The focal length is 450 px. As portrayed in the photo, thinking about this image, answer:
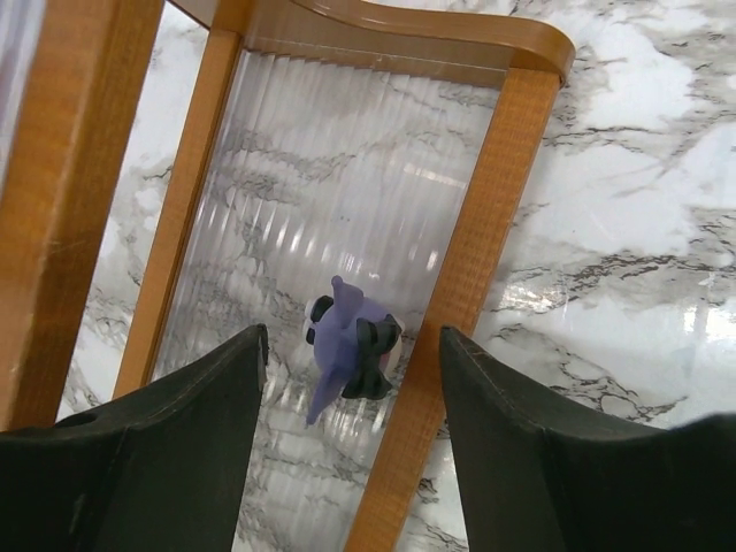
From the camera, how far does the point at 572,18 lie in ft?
0.619

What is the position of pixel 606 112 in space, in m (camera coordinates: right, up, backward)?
(0.096, 0.069, -0.182)

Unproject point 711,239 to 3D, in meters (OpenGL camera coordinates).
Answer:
(0.126, 0.015, -0.165)

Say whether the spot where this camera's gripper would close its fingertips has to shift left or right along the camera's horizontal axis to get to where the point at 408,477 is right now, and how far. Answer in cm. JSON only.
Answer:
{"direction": "right", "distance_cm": 2.2}

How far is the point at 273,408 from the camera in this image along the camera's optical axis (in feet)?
0.805

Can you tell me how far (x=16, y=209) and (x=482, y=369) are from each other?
96 mm

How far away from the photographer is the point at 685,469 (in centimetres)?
3.8

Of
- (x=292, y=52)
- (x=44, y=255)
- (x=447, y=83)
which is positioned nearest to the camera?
(x=44, y=255)

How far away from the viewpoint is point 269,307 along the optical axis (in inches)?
9.80

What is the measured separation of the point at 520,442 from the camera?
7.0 centimetres

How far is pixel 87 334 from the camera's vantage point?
32.0cm

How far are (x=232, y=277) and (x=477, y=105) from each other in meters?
0.161

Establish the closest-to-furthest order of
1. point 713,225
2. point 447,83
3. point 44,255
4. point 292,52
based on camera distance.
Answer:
point 44,255
point 713,225
point 447,83
point 292,52

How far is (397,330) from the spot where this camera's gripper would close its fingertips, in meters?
0.024

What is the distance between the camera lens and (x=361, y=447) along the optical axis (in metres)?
0.222

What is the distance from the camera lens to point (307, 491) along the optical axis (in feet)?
0.767

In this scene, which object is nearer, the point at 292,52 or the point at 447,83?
the point at 447,83

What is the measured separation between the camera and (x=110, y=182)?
78 millimetres

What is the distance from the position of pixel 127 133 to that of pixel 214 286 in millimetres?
196

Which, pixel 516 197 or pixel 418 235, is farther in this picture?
pixel 418 235

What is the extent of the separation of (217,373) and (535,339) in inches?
5.33

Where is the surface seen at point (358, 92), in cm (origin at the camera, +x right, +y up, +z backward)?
(-0.7, 9.7, -23.1)

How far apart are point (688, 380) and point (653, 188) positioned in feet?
0.243

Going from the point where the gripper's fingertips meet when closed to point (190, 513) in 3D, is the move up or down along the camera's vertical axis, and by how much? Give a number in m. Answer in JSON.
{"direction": "down", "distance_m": 0.028}

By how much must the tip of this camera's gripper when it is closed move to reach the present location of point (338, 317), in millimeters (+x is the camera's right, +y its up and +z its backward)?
(-5, 5, -15)

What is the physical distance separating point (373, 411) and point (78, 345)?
23.8cm

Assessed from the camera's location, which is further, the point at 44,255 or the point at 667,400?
the point at 667,400
